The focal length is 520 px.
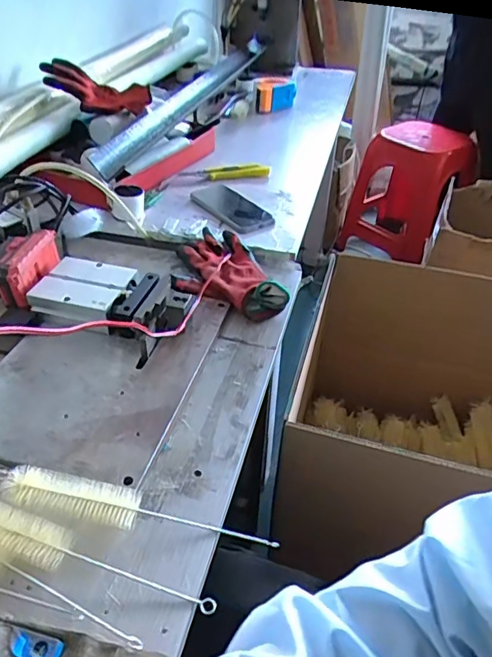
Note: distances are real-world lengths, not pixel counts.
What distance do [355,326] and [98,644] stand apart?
2.545 feet

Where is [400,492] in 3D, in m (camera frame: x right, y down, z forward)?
(0.185, 0.196, 0.625)

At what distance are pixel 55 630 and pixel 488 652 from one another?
0.303 metres

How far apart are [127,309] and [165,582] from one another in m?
0.322

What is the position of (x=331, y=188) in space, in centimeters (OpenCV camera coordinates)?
(32.8, -53.6, 199.4)

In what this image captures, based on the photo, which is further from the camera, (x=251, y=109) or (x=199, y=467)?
(x=251, y=109)

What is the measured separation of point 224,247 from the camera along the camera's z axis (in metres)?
0.801

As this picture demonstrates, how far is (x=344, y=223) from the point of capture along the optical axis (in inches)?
86.16

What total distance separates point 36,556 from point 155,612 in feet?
0.351

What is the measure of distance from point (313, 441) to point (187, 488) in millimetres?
181

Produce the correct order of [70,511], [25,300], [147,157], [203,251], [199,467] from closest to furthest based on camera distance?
[70,511] < [199,467] < [25,300] < [203,251] < [147,157]

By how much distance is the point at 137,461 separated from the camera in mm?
510

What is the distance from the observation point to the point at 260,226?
2.875 ft

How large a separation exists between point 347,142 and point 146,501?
7.132 feet

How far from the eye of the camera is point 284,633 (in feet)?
1.015

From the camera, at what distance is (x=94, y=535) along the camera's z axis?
45.1 centimetres

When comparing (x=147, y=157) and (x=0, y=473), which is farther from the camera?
(x=147, y=157)

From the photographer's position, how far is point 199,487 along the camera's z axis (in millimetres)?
500

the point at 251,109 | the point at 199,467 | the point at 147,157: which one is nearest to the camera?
the point at 199,467

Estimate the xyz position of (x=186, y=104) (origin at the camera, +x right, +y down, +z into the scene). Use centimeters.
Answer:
(-13.8, -51.9, 120.6)

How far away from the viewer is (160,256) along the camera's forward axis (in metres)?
0.828

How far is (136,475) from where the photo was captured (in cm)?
49.7

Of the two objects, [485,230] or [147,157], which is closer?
[147,157]
